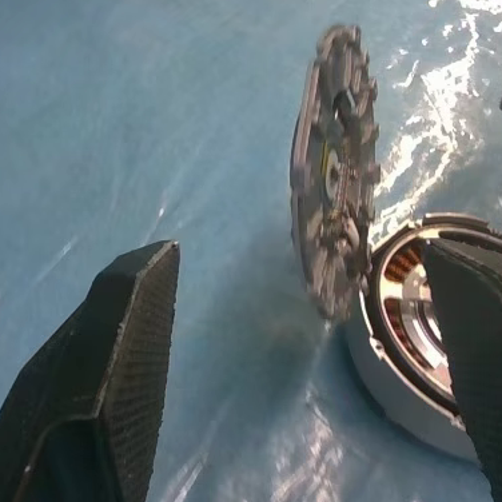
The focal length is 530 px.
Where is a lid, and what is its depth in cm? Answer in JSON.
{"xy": [331, 207], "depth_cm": 16.7}
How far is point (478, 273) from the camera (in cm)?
8.3
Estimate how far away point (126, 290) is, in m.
0.078
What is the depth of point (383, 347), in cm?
18.5
